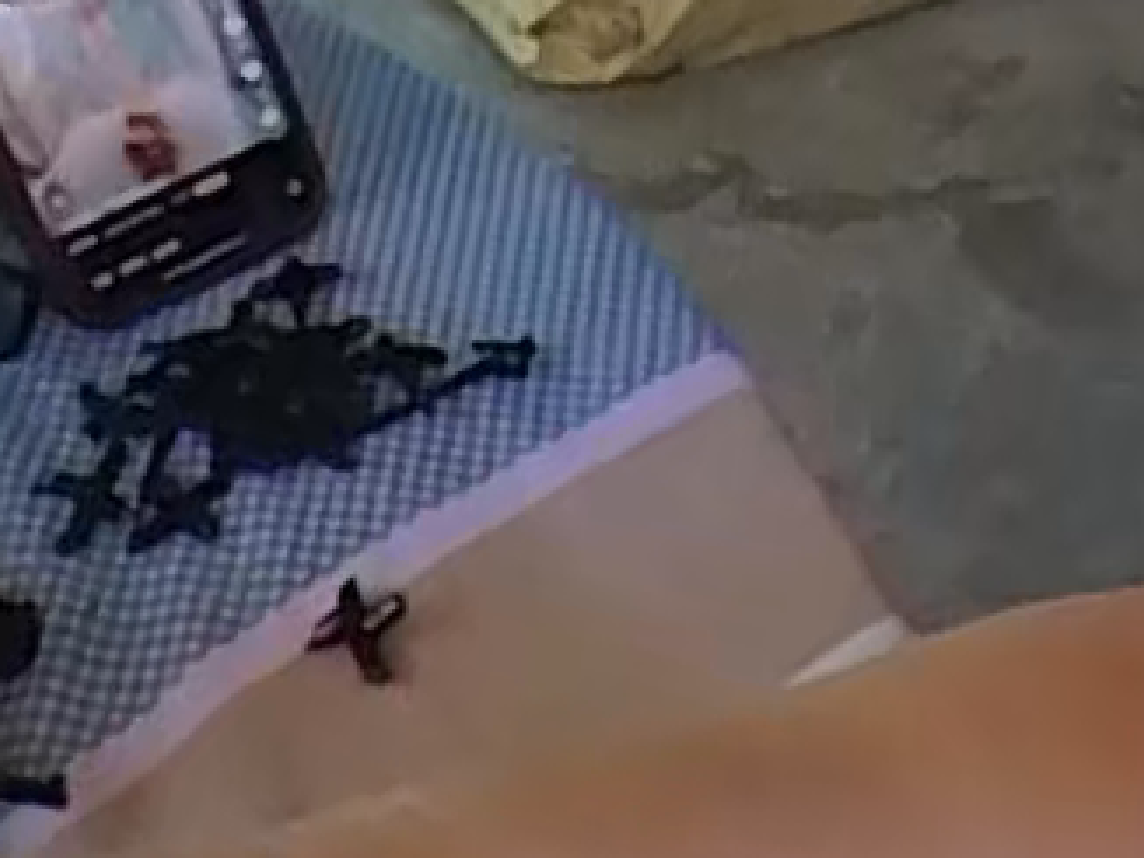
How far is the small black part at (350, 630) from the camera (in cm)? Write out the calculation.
Opposite edges: (405, 594), (362, 681)
Physical size ~ 1.9 cm
Apparent size = sqrt((405 - 362)**2 + (681 - 594)**2) = 97 px
Focal length ~ 2130 px
Distance = focal length * physical size / apparent size = 2130 * 1.9 / 97 = 41.7 cm
